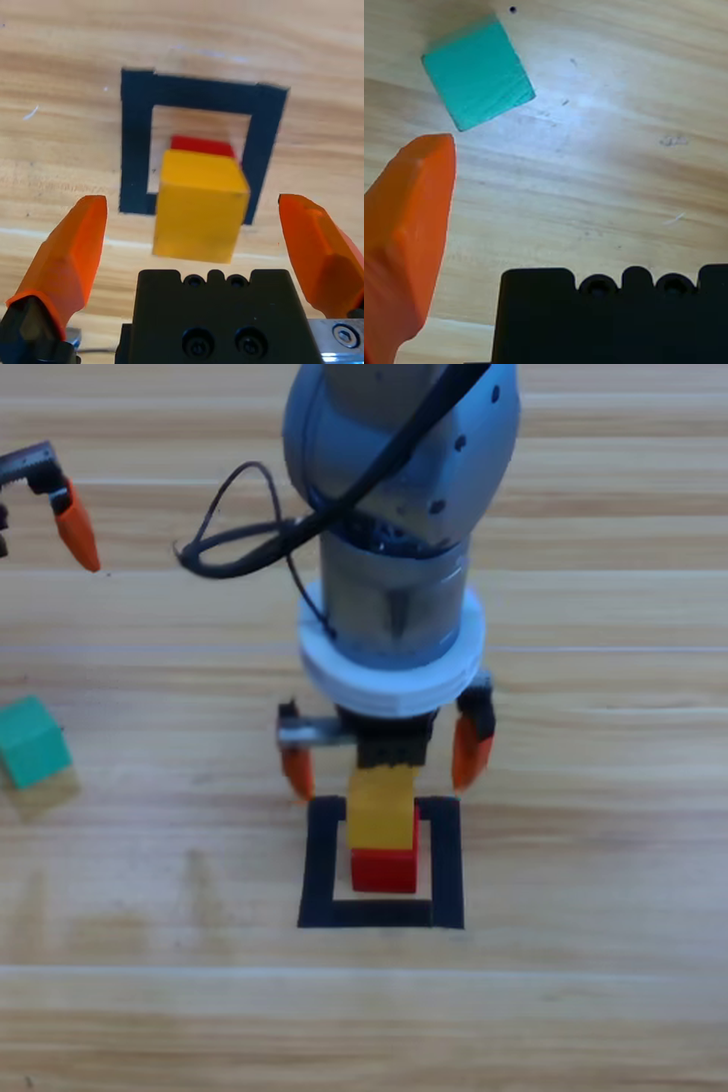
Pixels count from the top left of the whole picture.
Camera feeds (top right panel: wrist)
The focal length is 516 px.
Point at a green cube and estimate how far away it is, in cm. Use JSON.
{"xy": [478, 73], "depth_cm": 23.6}
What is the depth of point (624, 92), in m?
0.29
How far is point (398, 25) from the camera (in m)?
0.26
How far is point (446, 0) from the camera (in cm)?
26.3
